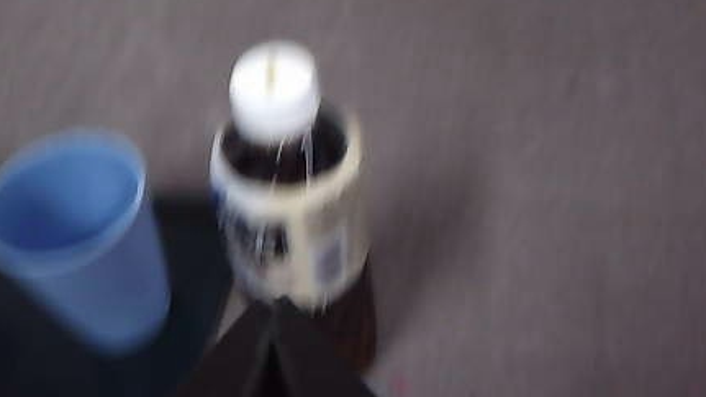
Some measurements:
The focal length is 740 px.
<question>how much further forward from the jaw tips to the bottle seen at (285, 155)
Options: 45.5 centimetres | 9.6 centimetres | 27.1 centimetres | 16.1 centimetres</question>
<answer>16.1 centimetres</answer>
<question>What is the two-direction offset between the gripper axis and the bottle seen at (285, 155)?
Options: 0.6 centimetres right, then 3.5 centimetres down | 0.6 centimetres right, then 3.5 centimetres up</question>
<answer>0.6 centimetres right, then 3.5 centimetres down</answer>
